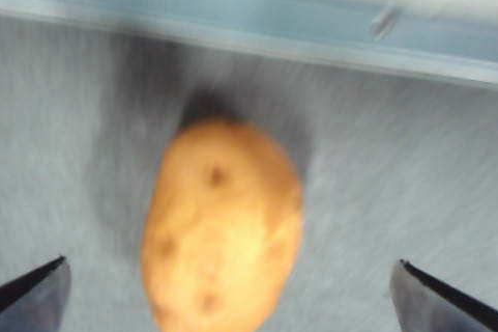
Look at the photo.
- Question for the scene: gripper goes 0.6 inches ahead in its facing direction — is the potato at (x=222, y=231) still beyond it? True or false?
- true
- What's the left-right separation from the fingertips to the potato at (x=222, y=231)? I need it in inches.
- 0.2 inches to the left
